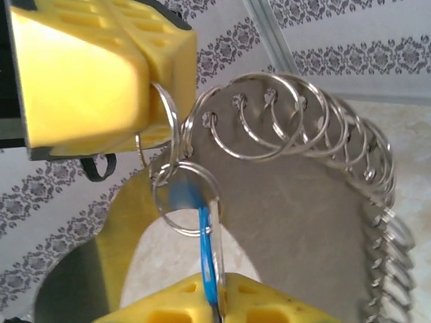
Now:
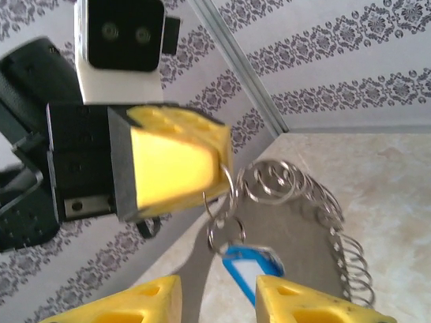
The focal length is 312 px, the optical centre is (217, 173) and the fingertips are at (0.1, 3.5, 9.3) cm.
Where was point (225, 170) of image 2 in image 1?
[162, 97]
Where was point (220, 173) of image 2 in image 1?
[153, 101]
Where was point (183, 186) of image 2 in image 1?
[91, 121]
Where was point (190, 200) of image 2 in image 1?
[119, 144]
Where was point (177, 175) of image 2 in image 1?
[82, 101]
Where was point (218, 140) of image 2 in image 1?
[161, 48]
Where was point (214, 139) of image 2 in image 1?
[156, 44]
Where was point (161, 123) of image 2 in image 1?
[78, 11]
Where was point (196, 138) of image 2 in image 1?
[124, 39]
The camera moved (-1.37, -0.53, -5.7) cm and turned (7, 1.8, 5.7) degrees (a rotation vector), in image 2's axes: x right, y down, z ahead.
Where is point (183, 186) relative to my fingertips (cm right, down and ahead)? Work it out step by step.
In image 1: (91, 121)
Lens distortion: small
Corrected for the turn = (91, 121) rotated by (-7, -1.8, -5.7) degrees = (78, 172)
Shift in x = 78 - 183 = -105 px
Pixels from centre = 78 - 217 = -139 px
Depth = (focal length * move right - pixels from centre * move ahead) / shift = (312 * (-1.37) - (-139) * (-5.7)) / (-105) = (-427.44 - 792.3) / (-105) = -1219.74 / (-105) = 11.6 cm
Right of the camera = (x - centre x) * depth / focal length = (183 - 217) * 11.6 / 312 = -1.3 cm
Down from the camera = (y - centre y) * depth / focal length = (186 - 173) * 11.6 / 312 = 0.5 cm
Offset = (right, down, depth) - fingertips = (-1.3, 0.5, 11.6) - (0.1, 3.5, 9.3) = (-1.4, -3.0, 2.3) cm
Would the fingertips close on that exact spot? no
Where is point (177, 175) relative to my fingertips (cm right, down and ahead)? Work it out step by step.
In image 1: (82, 101)
Lens distortion: small
Corrected for the turn = (82, 101) rotated by (-7, -1.8, -5.7) degrees = (68, 154)
Shift in x = 68 - 177 = -109 px
Pixels from centre = 68 - 217 = -149 px
Depth = (focal length * move right - pixels from centre * move ahead) / shift = (312 * (-1.37) - (-149) * (-5.7)) / (-109) = (-427.44 - 849.3) / (-109) = -1276.74 / (-109) = 11.7 cm
Right of the camera = (x - centre x) * depth / focal length = (177 - 217) * 11.7 / 312 = -1.5 cm
Down from the camera = (y - centre y) * depth / focal length = (175 - 173) * 11.7 / 312 = 0.1 cm
Offset = (right, down, depth) - fingertips = (-1.5, 0.1, 11.7) - (0.1, 3.5, 9.3) = (-1.6, -3.4, 2.4) cm
Would the fingertips close on that exact spot? no
